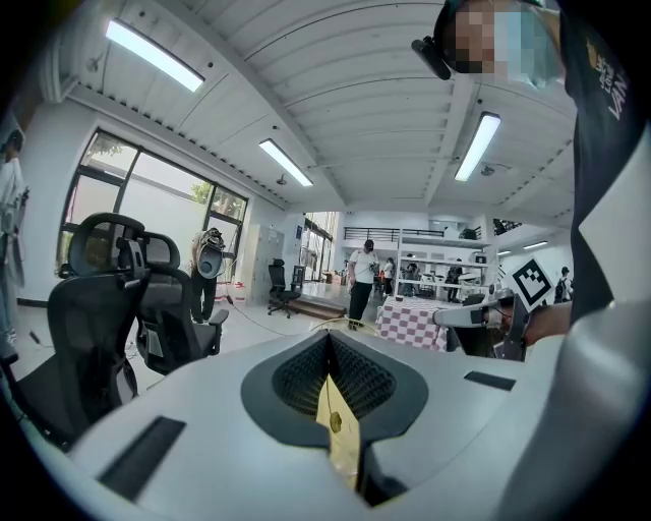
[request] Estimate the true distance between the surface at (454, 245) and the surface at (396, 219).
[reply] ~2458 millimeters
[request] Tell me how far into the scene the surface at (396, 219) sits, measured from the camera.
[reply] ~4950 millimeters
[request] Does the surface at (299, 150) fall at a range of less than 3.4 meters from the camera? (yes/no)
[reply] yes
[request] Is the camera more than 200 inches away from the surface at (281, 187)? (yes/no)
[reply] no
